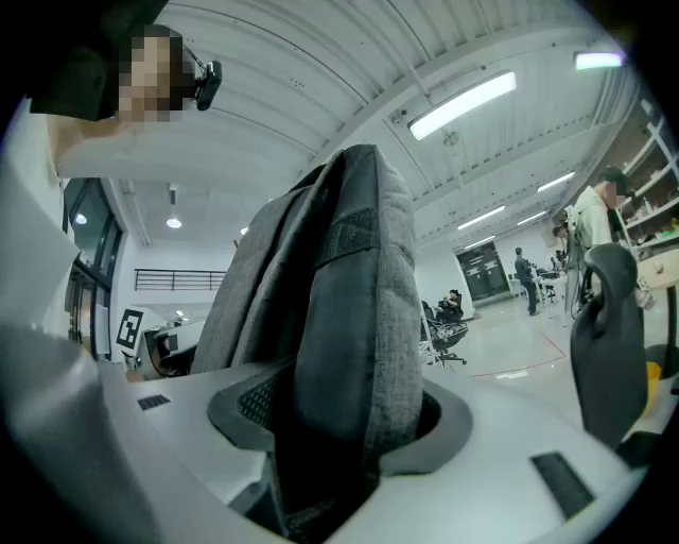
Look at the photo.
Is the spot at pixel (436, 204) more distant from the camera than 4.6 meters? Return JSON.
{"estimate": false}
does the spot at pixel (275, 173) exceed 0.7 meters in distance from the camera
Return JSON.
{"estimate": true}
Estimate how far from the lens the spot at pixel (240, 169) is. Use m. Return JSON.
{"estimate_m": 1.30}
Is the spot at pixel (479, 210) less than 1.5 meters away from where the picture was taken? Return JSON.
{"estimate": false}
